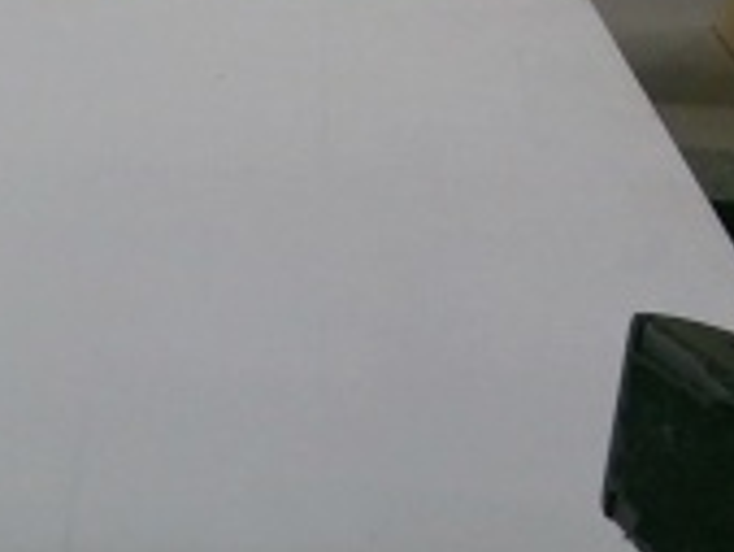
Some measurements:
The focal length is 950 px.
For pixel (214, 428) and pixel (427, 123), which is farther from the camera? Reply in plain English.
=> Farther: pixel (427, 123)
Is pixel (558, 515) nearer to the camera than pixel (397, 267), or the other way round? Reply in plain English.
=> Pixel (558, 515) is closer.
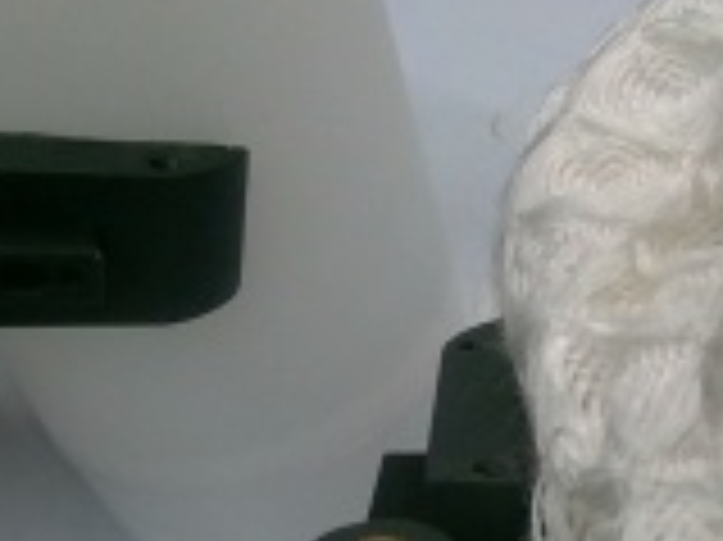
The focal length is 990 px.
For pixel (120, 461) and pixel (720, 52), which is farther from the camera? Reply in plain English.
=> Farther: pixel (120, 461)
Is pixel (229, 220) nearer to the camera than pixel (384, 184), or the other way round? Reply in plain English.
=> Pixel (229, 220) is closer.
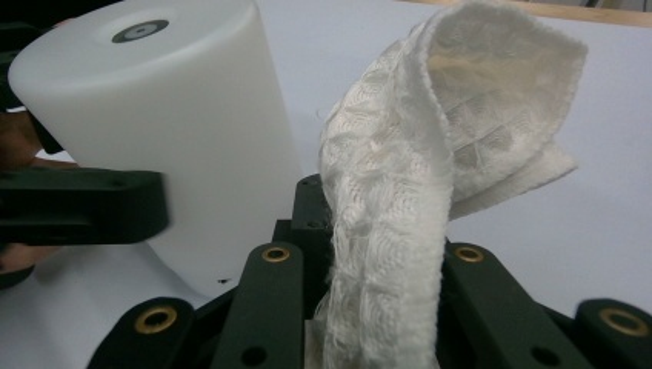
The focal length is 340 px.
For the cylinder at (169, 116) and the cloth at (431, 154), which is farther from the camera? Reply in plain English.
=> Farther: the cylinder
Is pixel (223, 57) nearer to the camera than pixel (211, 248), or the other way round? Reply in plain English.
=> Pixel (223, 57) is closer.
